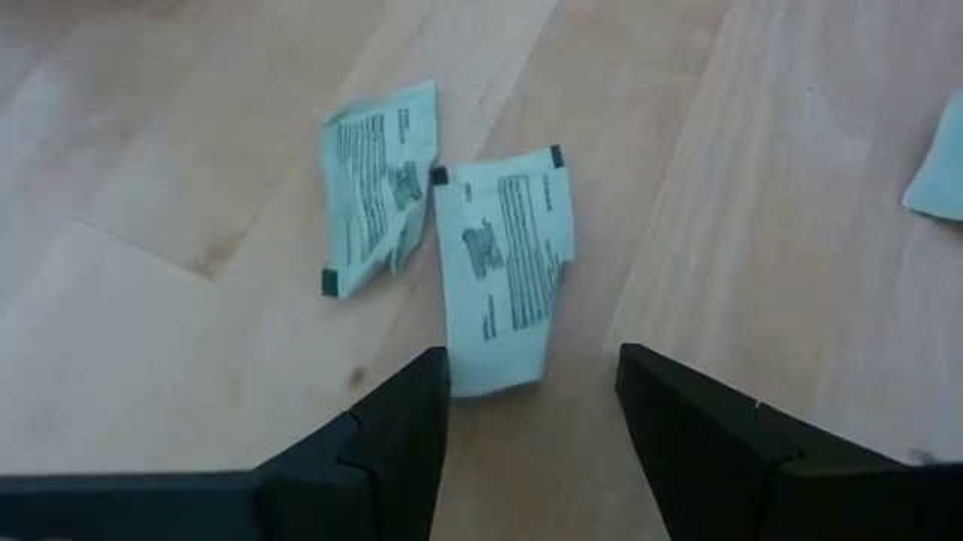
> How far forward is the packet @ 507,262, measured from the fingertips along where the gripper points? Give it in centimetres. Number only.
1.4
> wrist cam: the packet @ 507,262 above or below the jaws' center line, how far
Give it in centimetres.
1.9 up
> In the left-right direction, how far is the packet @ 507,262 from the fingers? Give it in centimetres.
0.5 left
